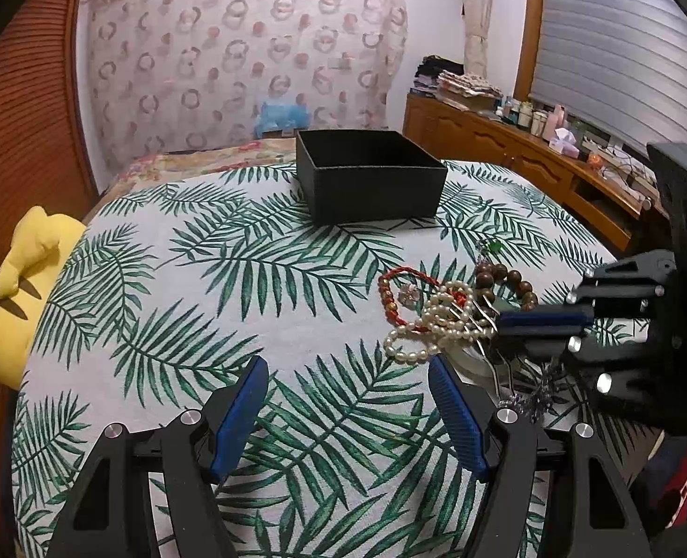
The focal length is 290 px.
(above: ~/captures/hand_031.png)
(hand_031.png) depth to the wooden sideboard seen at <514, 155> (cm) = 120.3
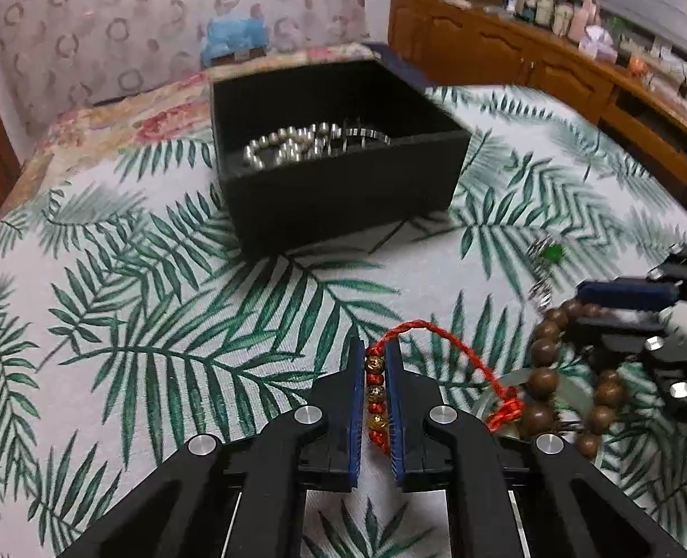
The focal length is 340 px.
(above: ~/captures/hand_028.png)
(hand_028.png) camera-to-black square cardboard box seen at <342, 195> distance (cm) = 16.3
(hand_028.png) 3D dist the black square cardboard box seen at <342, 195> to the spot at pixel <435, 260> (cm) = 6.2
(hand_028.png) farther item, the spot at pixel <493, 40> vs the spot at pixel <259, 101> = spot at pixel <493, 40>
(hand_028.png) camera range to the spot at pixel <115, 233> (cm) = 19.2
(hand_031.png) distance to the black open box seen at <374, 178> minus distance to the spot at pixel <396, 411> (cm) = 9.5
